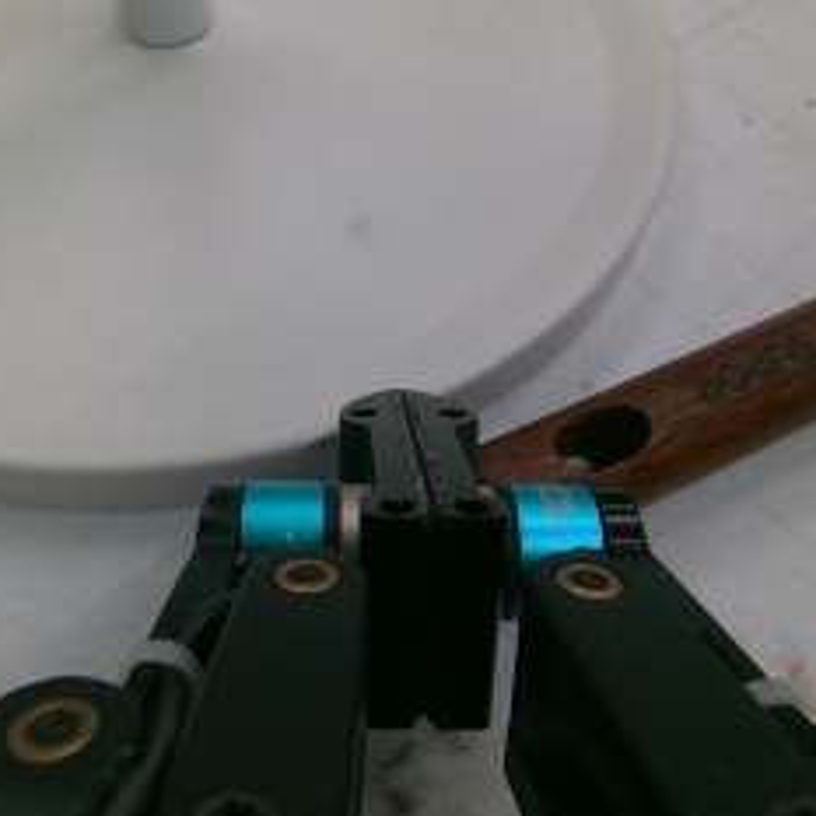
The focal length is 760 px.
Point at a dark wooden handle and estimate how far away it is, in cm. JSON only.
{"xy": [667, 429], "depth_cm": 10.0}
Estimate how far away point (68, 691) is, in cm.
5.9
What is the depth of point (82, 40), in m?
0.157
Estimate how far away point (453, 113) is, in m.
0.148
